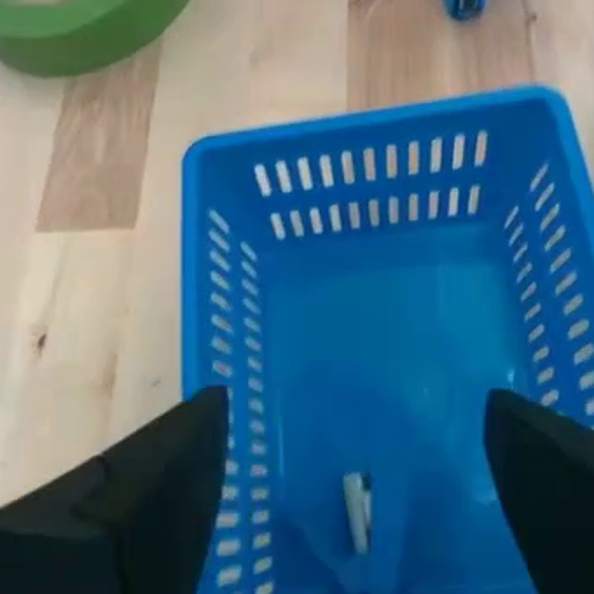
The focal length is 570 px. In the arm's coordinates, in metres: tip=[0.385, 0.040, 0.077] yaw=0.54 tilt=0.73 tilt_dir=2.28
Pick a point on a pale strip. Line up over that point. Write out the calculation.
Pale strip: at (357, 514)
Where the gripper would land: (377, 458)
Offset right in the picture ≈ -0.006 m
Offset up in the picture ≈ -0.017 m
Picture right, in the arm's axes = (cos(yaw), sin(yaw)) = (cos(0.54), sin(0.54)) = (0.858, 0.514)
Picture up, in the arm's axes = (-sin(yaw), cos(yaw)) = (-0.514, 0.858)
Move = offset right · picture right + offset up · picture up = -0.006 · (0.858, 0.514) + (-0.017) · (-0.514, 0.858) = (0.004, -0.018) m
Target = tip + move = (0.385, 0.040) + (0.004, -0.018) = (0.389, 0.022) m
Distance to move = √(0.004² + (-0.018)²) = 0.018 m
Lined up before moving (within 0.02 m)? 0.018 < 0.02, so yes
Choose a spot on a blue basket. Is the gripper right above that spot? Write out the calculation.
Blue basket: at (409, 329)
Where the gripper would land: (377, 458)
Offset right in the picture ≈ 0.014 m
Offset up in the picture ≈ 0.044 m
Picture right, in the arm's axes = (cos(yaw), sin(yaw)) = (cos(0.54), sin(0.54)) = (0.858, 0.514)
Picture up, in the arm's axes = (-sin(yaw), cos(yaw)) = (-0.514, 0.858)
Move = offset right · picture right + offset up · picture up = 0.014 · (0.858, 0.514) + 0.044 · (-0.514, 0.858) = (-0.011, 0.045) m
Target = tip + move = (0.385, 0.040) + (-0.011, 0.045) = (0.374, 0.085) m
Distance to move = √((-0.011)² + 0.045²) = 0.046 m
Lined up (within 0.02 m)? 0.046 ≥ 0.02, so no
